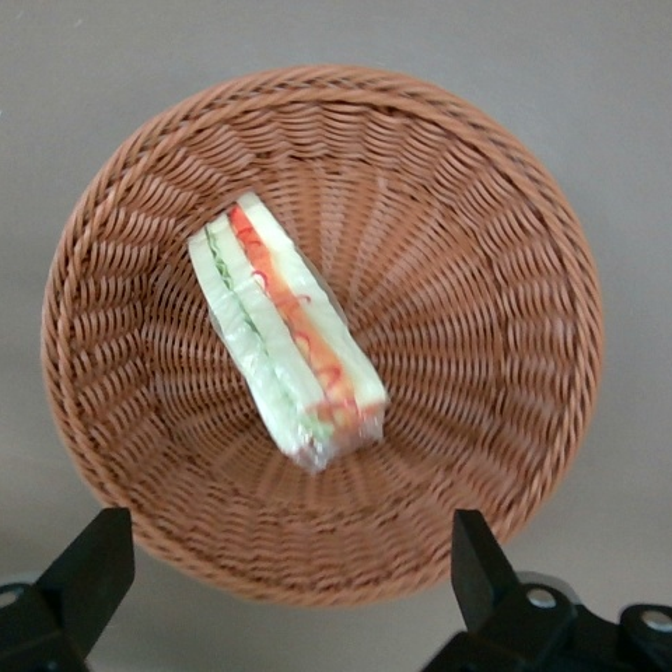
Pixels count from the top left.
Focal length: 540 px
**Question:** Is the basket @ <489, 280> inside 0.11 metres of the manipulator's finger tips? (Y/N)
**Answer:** N

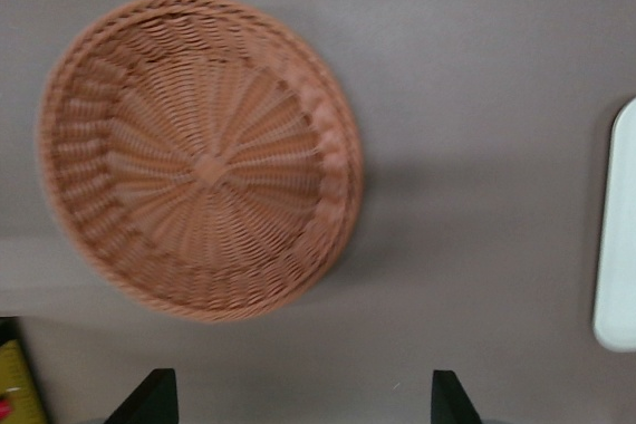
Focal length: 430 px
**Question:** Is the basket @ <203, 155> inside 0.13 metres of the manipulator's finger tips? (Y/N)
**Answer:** N

